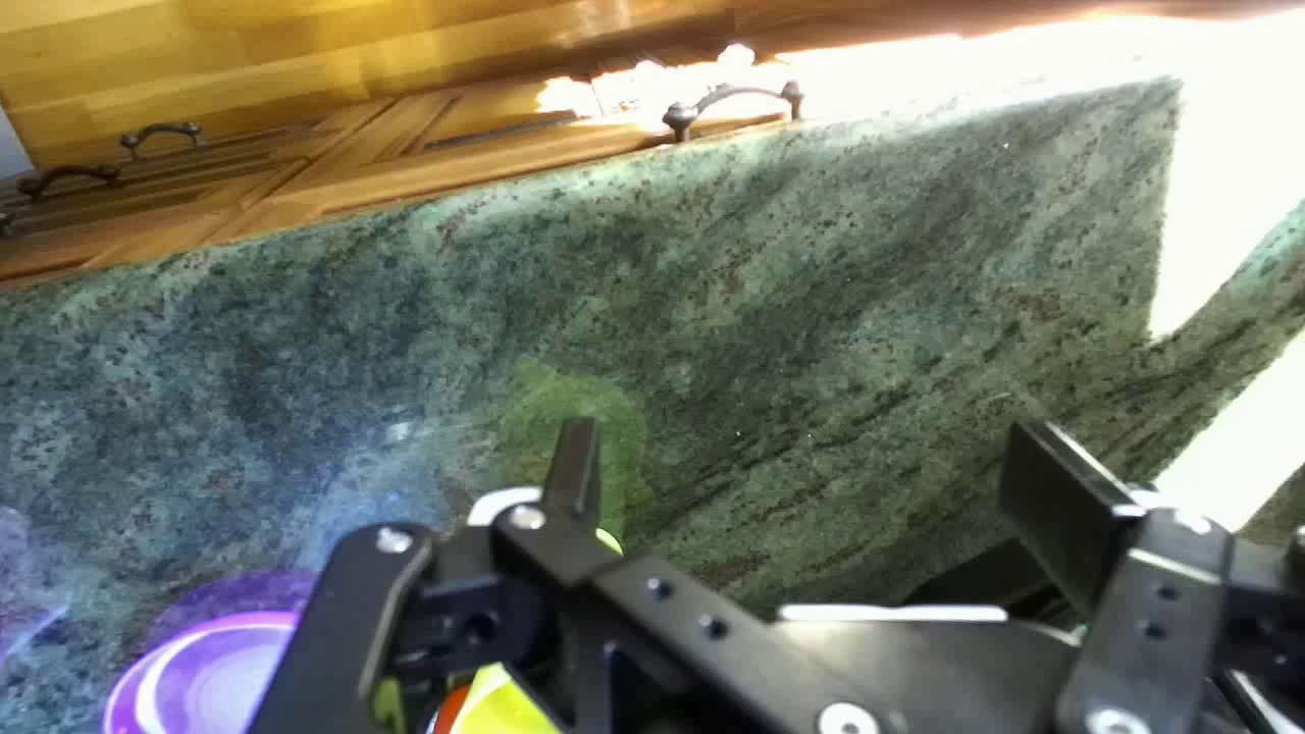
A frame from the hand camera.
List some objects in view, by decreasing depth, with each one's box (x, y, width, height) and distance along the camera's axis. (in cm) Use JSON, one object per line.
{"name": "wooden cabinet", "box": [0, 59, 788, 223], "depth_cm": 65.8}
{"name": "purple plastic lid", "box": [103, 612, 195, 122], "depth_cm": 46.1}

